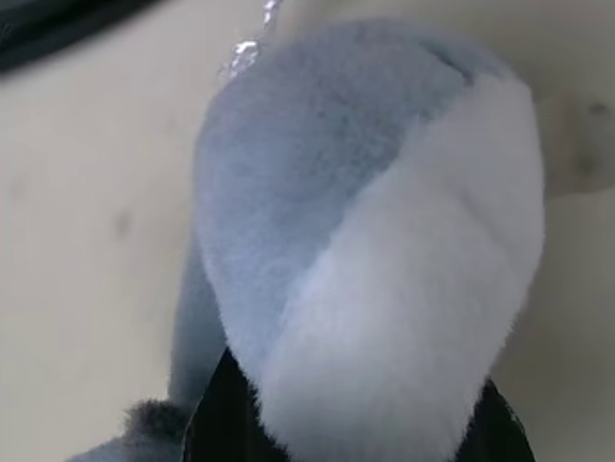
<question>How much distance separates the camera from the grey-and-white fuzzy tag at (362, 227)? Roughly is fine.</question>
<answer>~7 cm</answer>
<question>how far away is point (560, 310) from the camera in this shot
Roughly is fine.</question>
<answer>~16 cm</answer>
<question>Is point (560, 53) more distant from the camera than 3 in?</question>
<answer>yes</answer>
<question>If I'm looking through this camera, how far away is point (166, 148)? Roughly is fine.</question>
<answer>~15 cm</answer>
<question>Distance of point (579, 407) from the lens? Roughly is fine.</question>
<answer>~17 cm</answer>
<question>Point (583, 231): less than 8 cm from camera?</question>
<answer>no</answer>
